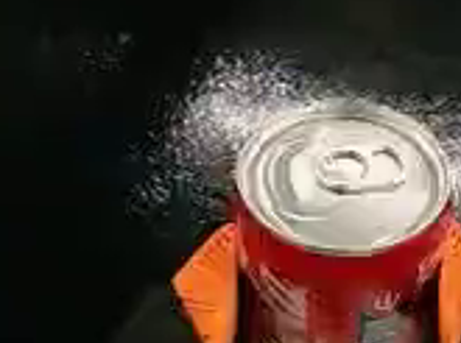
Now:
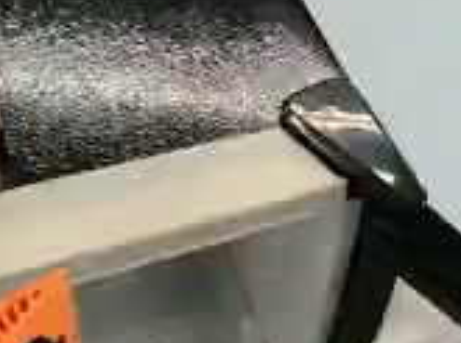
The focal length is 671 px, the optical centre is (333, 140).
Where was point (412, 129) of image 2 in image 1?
out of view
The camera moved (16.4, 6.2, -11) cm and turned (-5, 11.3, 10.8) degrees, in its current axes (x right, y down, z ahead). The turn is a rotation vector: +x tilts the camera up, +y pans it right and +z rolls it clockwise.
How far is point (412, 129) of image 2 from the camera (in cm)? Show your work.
In image 1: out of view, so can't triangulate
Depth by eye ≈ 155.0 cm
